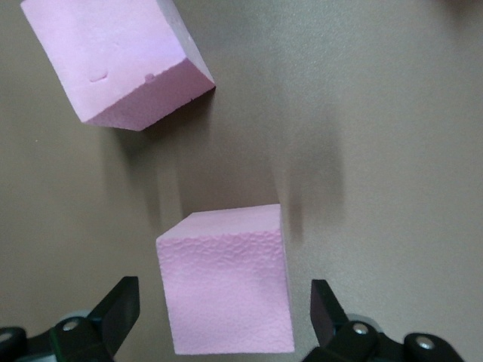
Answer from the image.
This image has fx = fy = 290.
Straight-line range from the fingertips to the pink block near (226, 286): 3.3 cm.
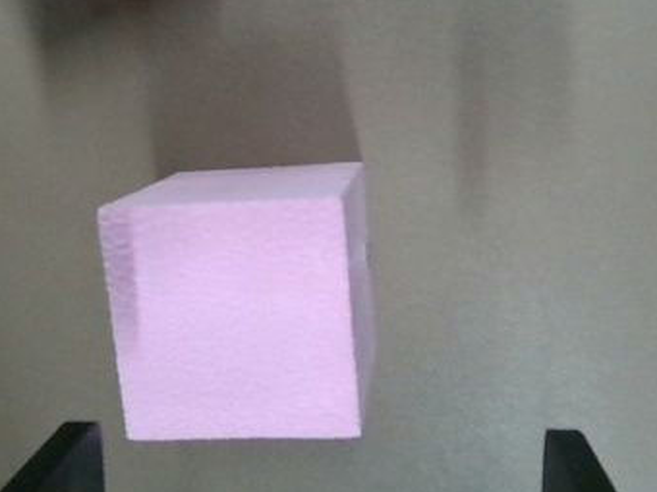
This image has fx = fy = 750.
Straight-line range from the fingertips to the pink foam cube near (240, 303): 4.2 cm.
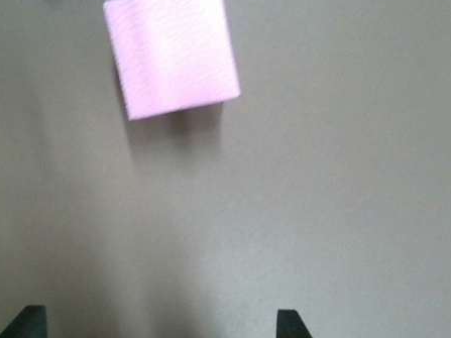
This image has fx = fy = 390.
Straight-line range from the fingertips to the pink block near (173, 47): 13.5 cm.
